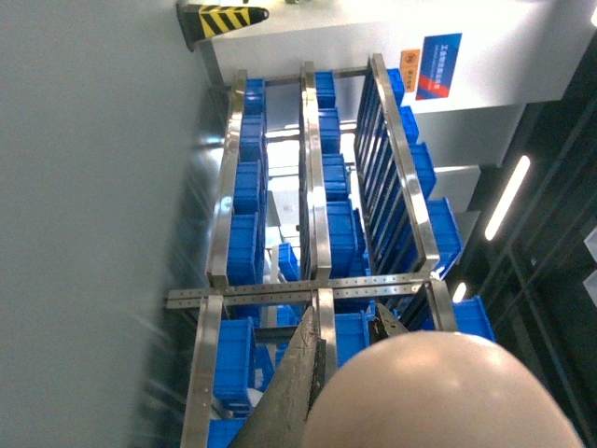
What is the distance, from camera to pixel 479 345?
3.01 inches

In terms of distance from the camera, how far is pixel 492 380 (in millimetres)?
68

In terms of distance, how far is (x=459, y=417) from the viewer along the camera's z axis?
64 mm

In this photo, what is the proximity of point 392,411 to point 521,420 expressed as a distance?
0.071 feet

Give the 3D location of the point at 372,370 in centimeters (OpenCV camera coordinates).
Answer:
(1.3, 2.8, 7.5)

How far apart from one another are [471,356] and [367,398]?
2.2 centimetres

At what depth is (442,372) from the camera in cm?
7.0

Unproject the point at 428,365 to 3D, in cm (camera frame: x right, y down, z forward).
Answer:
(2.3, 2.6, 7.2)

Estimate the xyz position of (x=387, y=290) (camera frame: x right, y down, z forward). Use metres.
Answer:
(0.411, 0.299, 1.940)

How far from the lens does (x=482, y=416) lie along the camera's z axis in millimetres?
64

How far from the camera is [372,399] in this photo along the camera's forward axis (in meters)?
0.070

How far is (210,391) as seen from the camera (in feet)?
5.264

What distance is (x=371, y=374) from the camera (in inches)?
2.95

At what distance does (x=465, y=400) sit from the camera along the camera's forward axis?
6.6cm

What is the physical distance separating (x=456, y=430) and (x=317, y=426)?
2.5 centimetres
